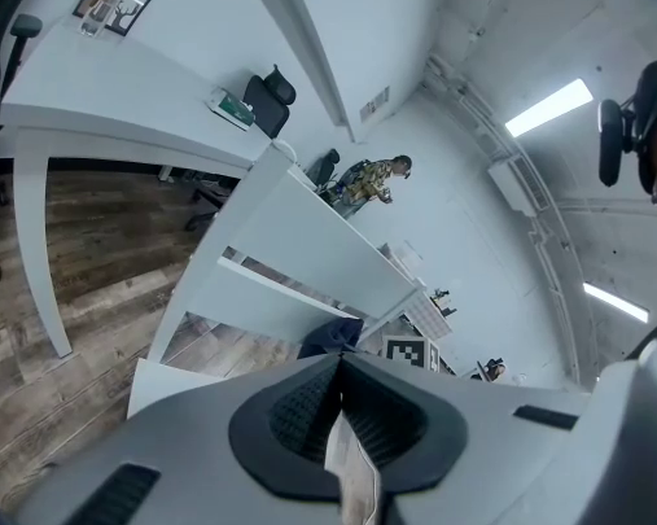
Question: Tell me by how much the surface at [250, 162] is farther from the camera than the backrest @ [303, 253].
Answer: 19.9 centimetres.

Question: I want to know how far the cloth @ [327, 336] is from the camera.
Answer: 30.0 centimetres.

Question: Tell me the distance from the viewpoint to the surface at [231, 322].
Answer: 25.7 centimetres.

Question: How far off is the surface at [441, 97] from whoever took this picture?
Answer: 227.4 centimetres.

